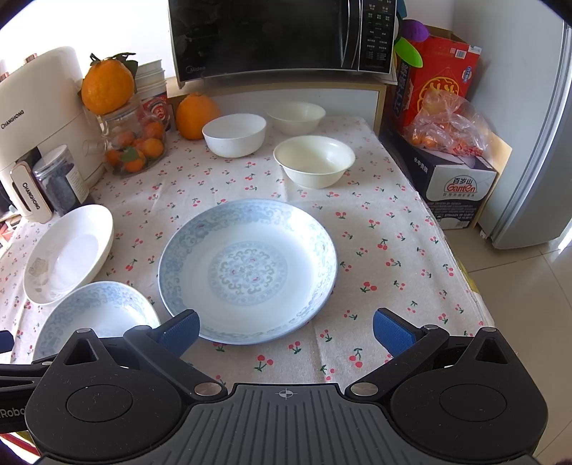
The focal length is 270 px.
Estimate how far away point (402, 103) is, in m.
0.661
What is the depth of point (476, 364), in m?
0.056
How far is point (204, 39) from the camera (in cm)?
37.4
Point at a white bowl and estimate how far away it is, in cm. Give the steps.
Position in the image: (314, 162)
Endpoints: (277, 161), (354, 161)
Size in the image = 354 - 277 = 77 px
Physical size ≈ 10.9 cm
Distance = focal length × physical size / size in the image = 270 × 10.9 / 77 = 38.2 cm
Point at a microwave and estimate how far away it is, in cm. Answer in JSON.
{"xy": [217, 38], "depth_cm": 37.7}
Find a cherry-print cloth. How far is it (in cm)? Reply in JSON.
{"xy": [398, 264], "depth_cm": 28.0}
